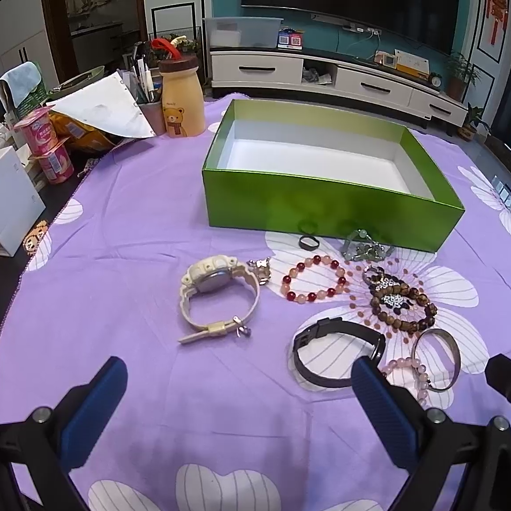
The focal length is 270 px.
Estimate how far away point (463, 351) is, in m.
0.199
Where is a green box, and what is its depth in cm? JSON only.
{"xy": [283, 166], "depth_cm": 35.1}
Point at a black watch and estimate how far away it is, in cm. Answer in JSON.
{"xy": [322, 327], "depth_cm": 21.0}
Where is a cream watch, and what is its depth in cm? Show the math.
Pixel: (212, 274)
Opposite edges: (219, 336), (220, 255)
Size in pixels = √((220 − 219)² + (336 − 255)²) = 81 px
Physical size ≈ 6.3 cm
Depth = focal length × physical size / size in pixels = 270 × 6.3 / 81 = 21.0 cm
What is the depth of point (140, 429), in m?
0.176
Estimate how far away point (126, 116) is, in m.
0.365
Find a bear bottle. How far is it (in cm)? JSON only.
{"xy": [183, 96], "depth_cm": 34.9}
